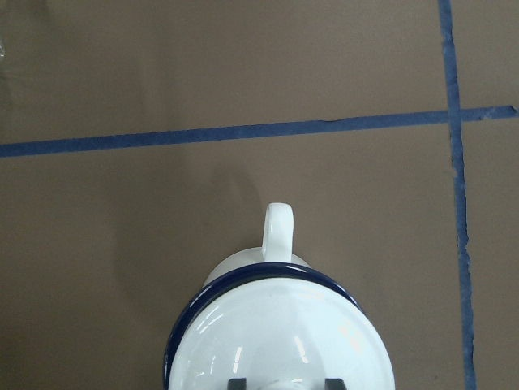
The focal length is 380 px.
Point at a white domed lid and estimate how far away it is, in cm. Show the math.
Location: (287, 333)
Endpoints: (183, 333), (377, 333)
Span in the image = 377 - 183 = 194 px
Actual span ≈ 8.5 cm
Depth = focal length * actual span / span in the image = 380 * 8.5 / 194 = 16.6 cm
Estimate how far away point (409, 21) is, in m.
0.285
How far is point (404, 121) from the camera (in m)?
0.287
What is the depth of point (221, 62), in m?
0.281
